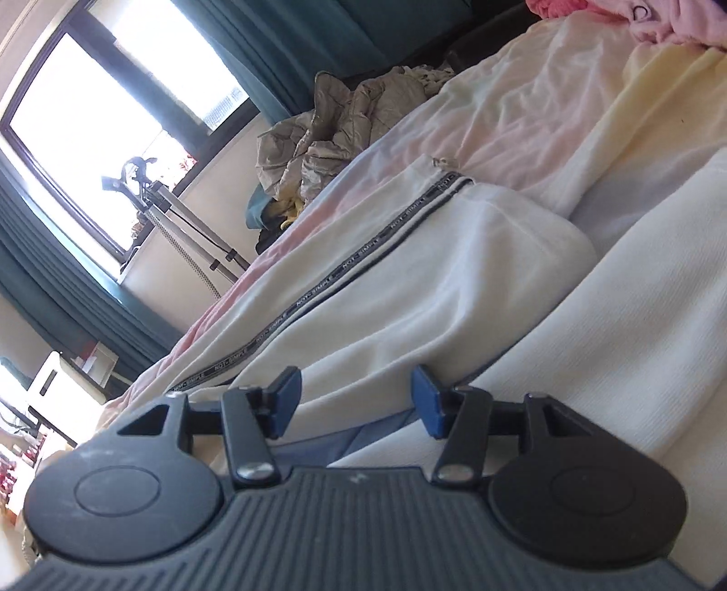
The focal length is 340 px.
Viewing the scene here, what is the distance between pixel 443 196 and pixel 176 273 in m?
1.606

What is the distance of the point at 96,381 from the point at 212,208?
1.040 m

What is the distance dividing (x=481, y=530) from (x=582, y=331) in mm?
98

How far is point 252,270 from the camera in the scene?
41.9 centimetres

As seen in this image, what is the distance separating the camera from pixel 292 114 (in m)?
1.213

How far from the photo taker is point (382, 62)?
1210 millimetres

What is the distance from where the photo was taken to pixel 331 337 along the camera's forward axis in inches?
9.48

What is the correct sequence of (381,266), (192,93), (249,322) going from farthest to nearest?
1. (192,93)
2. (249,322)
3. (381,266)

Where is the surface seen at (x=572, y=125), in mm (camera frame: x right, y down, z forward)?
(175, -135, 207)

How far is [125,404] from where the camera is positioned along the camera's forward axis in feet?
1.378

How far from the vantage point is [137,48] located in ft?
3.567

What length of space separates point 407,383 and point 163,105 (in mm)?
1762

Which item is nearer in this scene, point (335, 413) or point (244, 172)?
point (335, 413)

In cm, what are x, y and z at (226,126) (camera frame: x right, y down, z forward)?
(-60.6, -78.1, 136.6)

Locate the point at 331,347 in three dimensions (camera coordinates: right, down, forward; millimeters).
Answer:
(-17, 37, 235)

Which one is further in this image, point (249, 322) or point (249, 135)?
point (249, 135)

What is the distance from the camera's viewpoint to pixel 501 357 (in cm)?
13.4

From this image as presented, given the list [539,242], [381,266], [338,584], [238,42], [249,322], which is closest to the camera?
[338,584]

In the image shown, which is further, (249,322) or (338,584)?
(249,322)

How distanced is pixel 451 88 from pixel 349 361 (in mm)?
419

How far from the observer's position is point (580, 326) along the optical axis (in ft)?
0.361

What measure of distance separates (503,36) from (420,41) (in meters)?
0.718

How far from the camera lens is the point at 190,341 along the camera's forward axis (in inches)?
15.79
